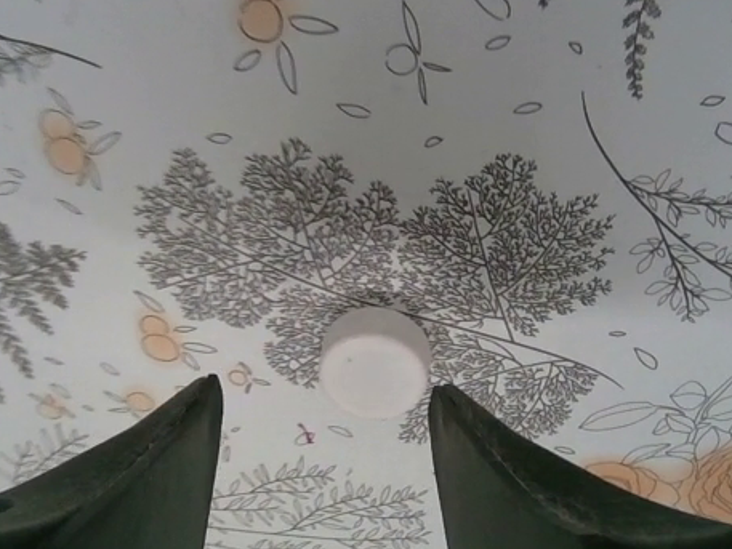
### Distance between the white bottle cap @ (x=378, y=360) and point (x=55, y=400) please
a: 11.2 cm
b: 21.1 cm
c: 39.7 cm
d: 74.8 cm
a

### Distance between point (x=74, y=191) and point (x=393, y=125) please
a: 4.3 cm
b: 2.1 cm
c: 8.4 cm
c

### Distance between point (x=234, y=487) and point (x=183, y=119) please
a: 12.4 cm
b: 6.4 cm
a

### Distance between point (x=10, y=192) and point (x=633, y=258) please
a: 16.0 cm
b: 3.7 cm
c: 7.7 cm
a

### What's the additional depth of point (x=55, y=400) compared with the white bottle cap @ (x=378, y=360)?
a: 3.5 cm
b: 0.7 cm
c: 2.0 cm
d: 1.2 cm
a

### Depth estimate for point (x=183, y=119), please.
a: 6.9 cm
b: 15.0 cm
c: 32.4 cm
b

